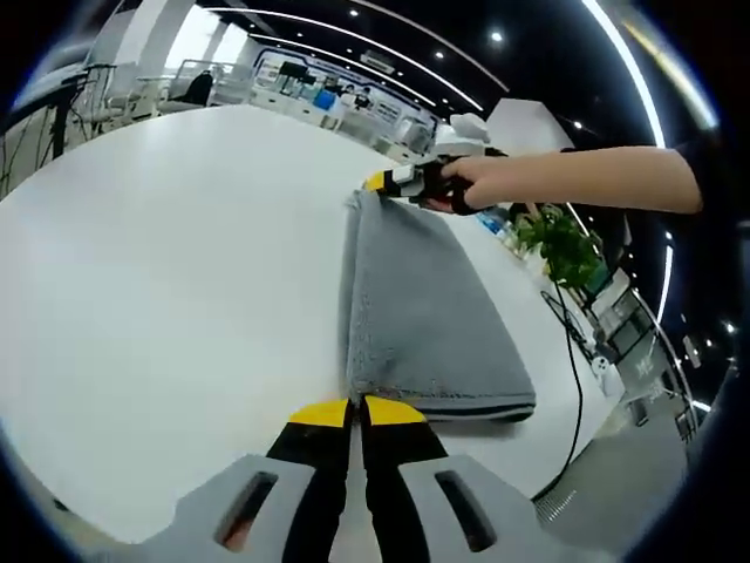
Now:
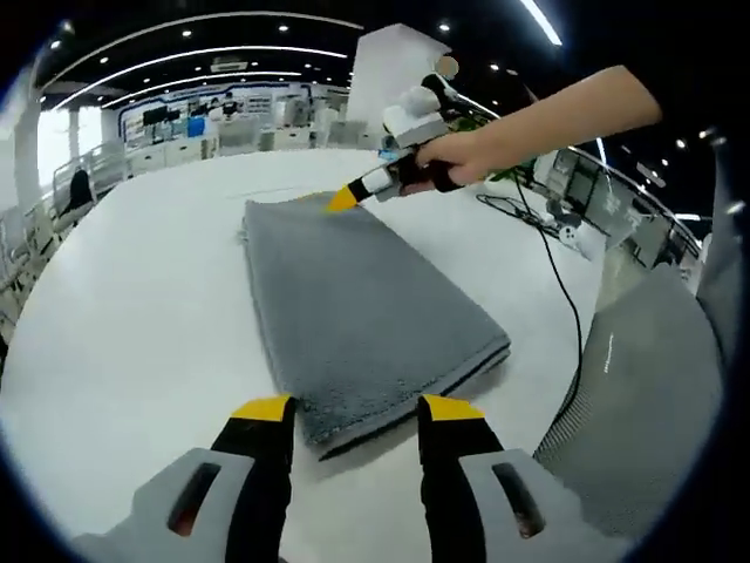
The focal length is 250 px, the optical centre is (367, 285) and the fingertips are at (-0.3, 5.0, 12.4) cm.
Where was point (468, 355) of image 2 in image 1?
[498, 393]
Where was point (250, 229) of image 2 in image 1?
[361, 201]
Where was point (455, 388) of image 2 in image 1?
[471, 415]
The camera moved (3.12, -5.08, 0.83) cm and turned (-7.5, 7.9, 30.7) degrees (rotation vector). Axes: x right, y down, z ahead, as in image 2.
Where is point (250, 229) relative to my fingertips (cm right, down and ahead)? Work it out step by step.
In image 1: (361, 201)
Lens distortion: small
Corrected for the turn = (361, 201) rotated by (7.5, -7.9, -30.7) degrees = (272, 187)
Parallax in y = 187 - 229 = -42 px
Pixels from centre = 187 - 285 = -98 px
Depth = (focal length · move down - pixels from centre · move ahead) / parallax = (250 · (-5.08) - (-98) · 0.83) / (-42) = (-1270 - (-81.34)) / (-42) = -1188.66 / (-42) = 28.3 cm
Right of the camera ≈ -14.7 cm
Down from the camera ≈ -7.1 cm
Offset = (right, down, depth) - fingertips = (-14.7, -7.1, 28.3) - (-0.3, 5.0, 12.4) = (-14.4, -12.1, 15.9) cm
Between the fingers? no
